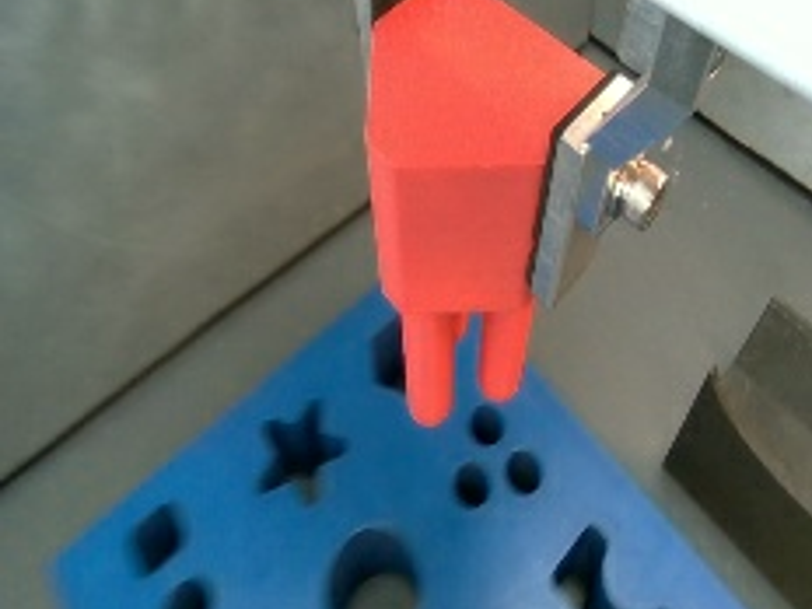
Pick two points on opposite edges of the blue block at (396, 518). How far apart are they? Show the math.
Actual size ≈ 26.7 cm
Edge pixels: (103, 518), (663, 518)
Apparent size = 663 - 103 = 560 px
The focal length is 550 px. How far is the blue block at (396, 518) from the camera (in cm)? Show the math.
Distance = focal length × actual size / apparent size = 550 × 26.7 / 560 = 26.2 cm
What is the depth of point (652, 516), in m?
0.258
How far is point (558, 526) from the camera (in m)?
0.256
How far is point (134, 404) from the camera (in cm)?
34.8
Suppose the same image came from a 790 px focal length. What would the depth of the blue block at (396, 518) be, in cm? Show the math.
Distance = focal length × actual size / apparent size = 790 × 26.7 / 560 = 37.7 cm
